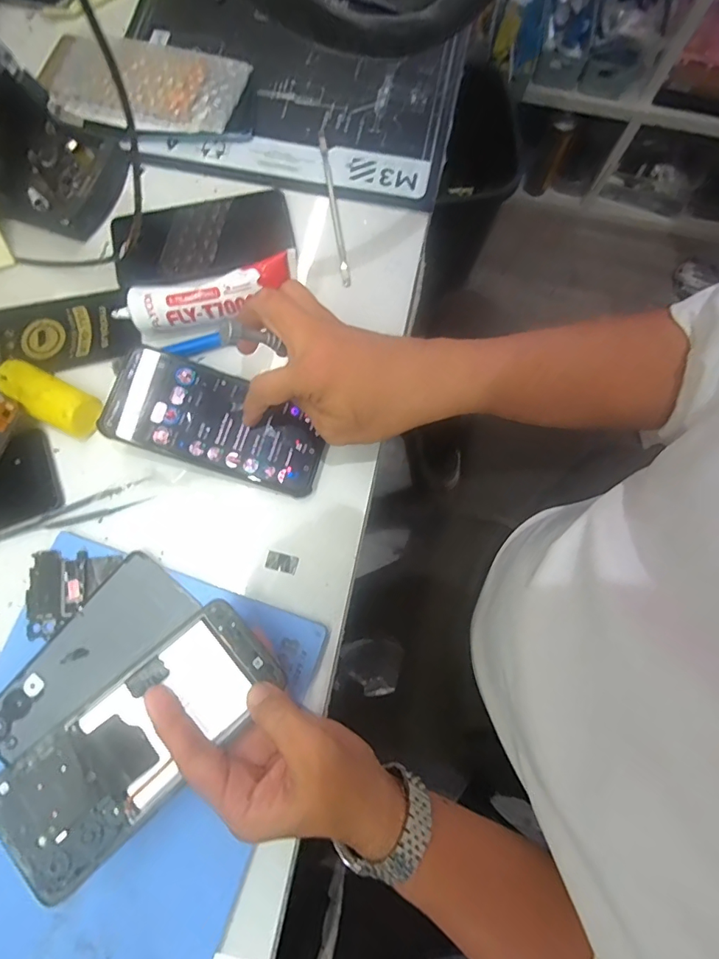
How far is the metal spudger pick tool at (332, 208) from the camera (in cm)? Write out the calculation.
Edges: (320, 130), (347, 287)
Actual size across the line of sight ~ 14.8 cm
Size in pixels = sqrt((347 - 320)**2 + (287 - 130)**2) = 159 px
Focal length ~ 470 px
Distance = focal length * actual size / size in pixels = 470 * 14.8 / 159 = 43.7 cm
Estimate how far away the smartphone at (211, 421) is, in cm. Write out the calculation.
Edges: (112, 386), (323, 455)
Actual size across the line of sight ~ 17.4 cm
Size in pixels = sqrt((323 - 112)**2 + (455 - 386)**2) = 222 px
Distance = focal length * actual size / size in pixels = 470 * 17.4 / 222 = 36.8 cm
